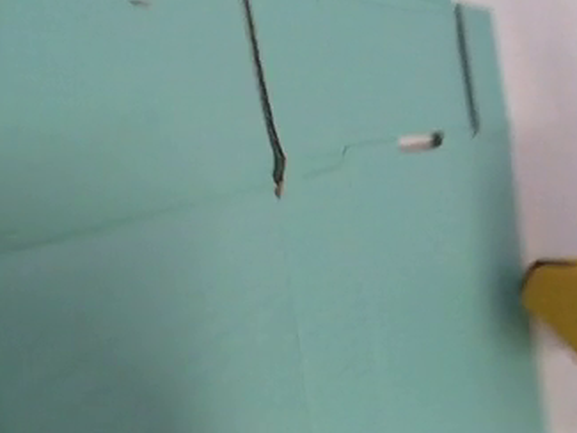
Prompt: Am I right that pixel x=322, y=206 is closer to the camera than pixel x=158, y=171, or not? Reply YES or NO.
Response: NO

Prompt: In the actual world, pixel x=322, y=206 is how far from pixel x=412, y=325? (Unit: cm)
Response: 5.7 cm

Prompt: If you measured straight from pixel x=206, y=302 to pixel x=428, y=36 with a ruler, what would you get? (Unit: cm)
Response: 14.1 cm

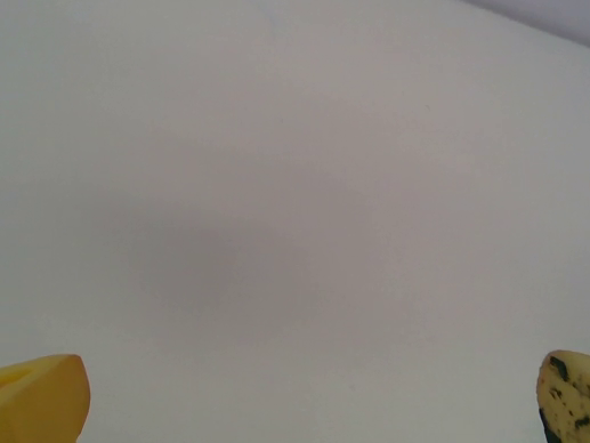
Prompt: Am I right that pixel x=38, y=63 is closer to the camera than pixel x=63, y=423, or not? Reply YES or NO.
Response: NO

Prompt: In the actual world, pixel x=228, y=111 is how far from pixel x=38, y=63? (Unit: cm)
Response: 13.1 cm

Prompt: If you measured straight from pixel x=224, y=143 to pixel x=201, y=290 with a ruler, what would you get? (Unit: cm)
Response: 10.6 cm

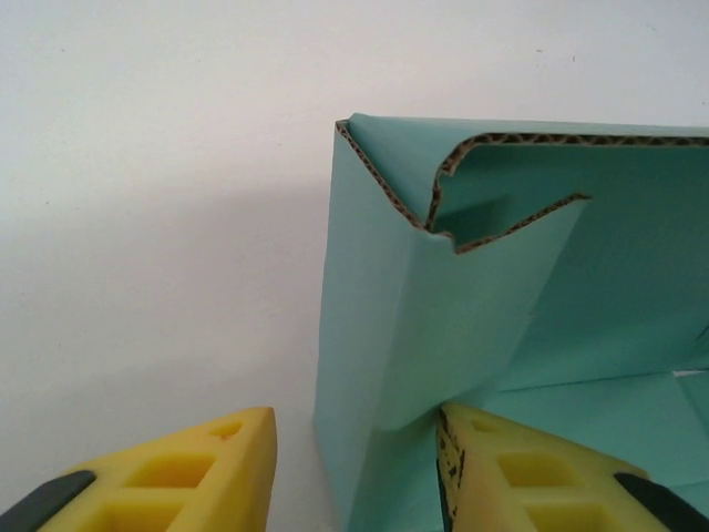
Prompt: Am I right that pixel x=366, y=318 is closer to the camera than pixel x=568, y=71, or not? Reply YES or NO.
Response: YES

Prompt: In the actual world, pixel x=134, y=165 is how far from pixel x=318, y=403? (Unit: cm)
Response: 13.9 cm

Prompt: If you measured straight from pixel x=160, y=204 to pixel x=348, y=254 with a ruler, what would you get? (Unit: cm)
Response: 13.0 cm

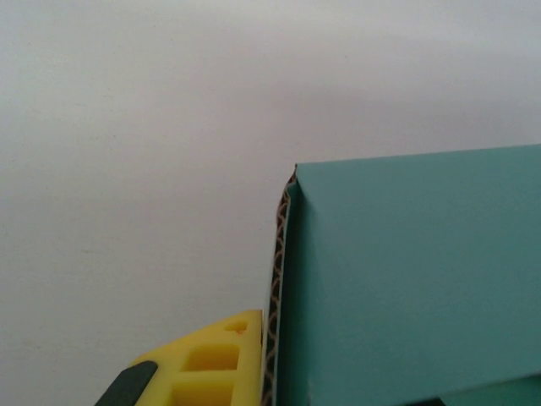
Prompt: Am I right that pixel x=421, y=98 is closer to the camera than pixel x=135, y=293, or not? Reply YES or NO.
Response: NO

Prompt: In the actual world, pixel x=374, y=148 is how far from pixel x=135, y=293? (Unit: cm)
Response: 13.0 cm

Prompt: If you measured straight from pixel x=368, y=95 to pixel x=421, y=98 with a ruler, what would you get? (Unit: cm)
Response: 3.2 cm

